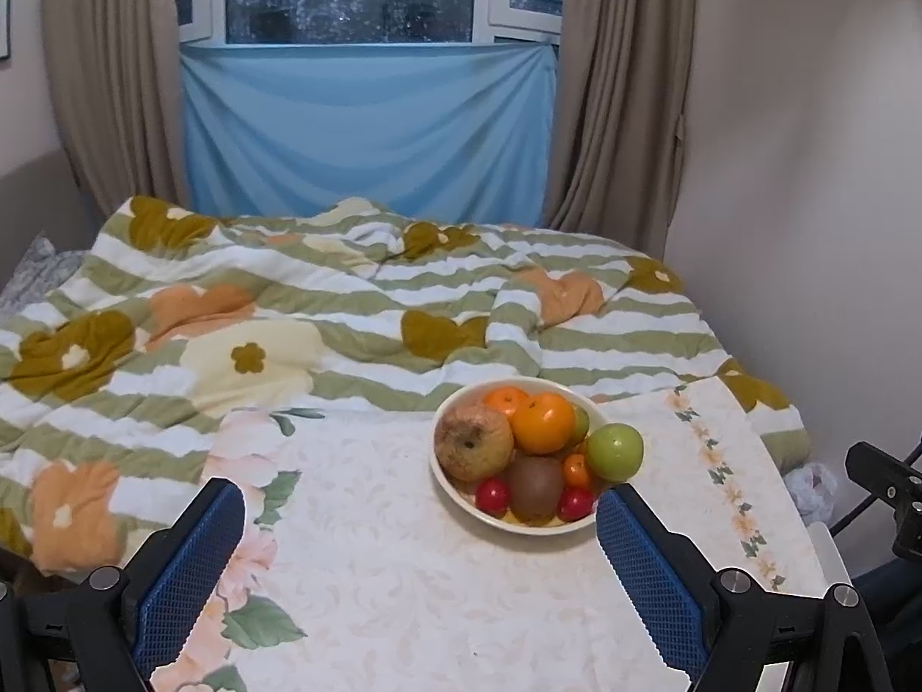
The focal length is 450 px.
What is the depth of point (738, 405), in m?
0.491
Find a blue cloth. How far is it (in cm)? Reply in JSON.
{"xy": [439, 133], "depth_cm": 142.2}
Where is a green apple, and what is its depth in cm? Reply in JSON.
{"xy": [615, 451], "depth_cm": 37.1}
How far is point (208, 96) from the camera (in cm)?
125.1
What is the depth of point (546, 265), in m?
1.178
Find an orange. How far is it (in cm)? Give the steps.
Position in the image: (545, 421)
Edges: (513, 432), (575, 414)
Size in pixels = sqrt((575 - 513)**2 + (432 - 414)**2) = 65 px
Actual size ~ 5.8 cm
Depth = focal length * actual size / size in pixels = 450 * 5.8 / 65 = 40.2 cm
